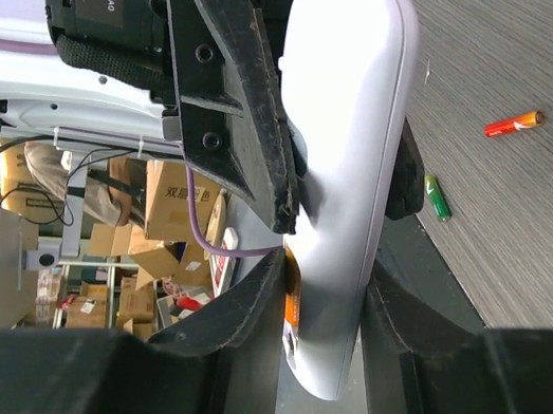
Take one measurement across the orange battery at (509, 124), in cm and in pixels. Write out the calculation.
Physical size ≈ 4.3 cm
Opposite edges: (484, 131), (543, 117)
Size in the image = √((543 − 484)² + (131 − 117)²) = 61 px
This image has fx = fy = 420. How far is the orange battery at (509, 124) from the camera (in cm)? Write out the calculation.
Depth = focal length × physical size ÷ size in the image = 420 × 4.3 ÷ 61 = 29.6 cm
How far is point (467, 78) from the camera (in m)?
0.342
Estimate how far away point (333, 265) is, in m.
0.104
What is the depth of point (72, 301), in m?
3.770
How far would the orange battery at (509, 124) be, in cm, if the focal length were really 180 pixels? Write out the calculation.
Depth = focal length × physical size ÷ size in the image = 180 × 4.3 ÷ 61 = 12.7 cm
